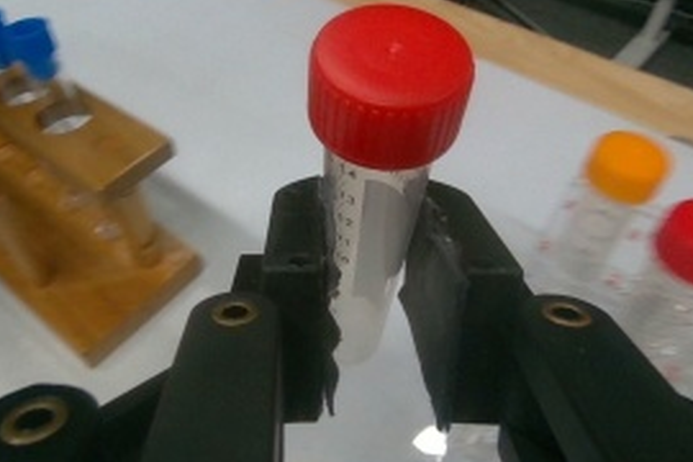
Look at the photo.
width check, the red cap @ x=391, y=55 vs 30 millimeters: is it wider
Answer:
No
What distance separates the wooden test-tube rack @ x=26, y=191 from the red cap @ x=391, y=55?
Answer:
My estimate is 279 millimeters.
